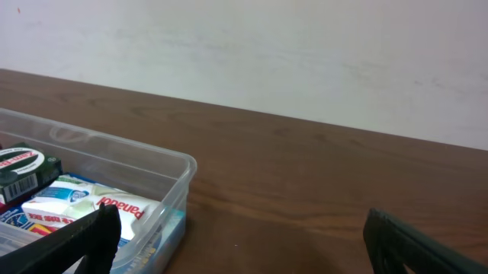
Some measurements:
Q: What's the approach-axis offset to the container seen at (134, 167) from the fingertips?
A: 17.6 cm
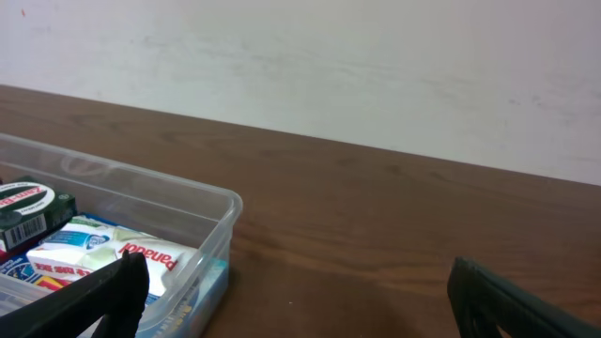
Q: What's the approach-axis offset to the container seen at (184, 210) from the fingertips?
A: 17.0 cm
